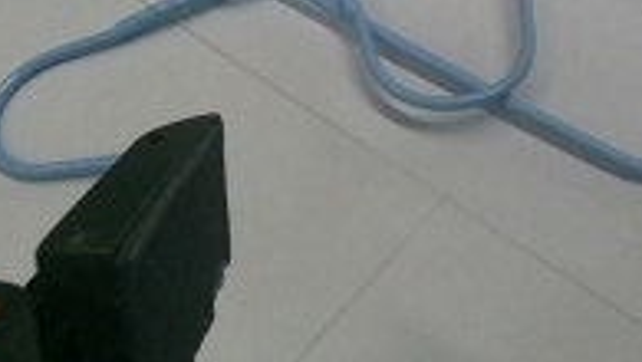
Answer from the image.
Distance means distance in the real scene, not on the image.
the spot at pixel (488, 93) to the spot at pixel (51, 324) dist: 15 centimetres
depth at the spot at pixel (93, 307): 7 centimetres
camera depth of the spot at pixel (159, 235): 8 centimetres
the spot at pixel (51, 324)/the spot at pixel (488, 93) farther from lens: the spot at pixel (488, 93)
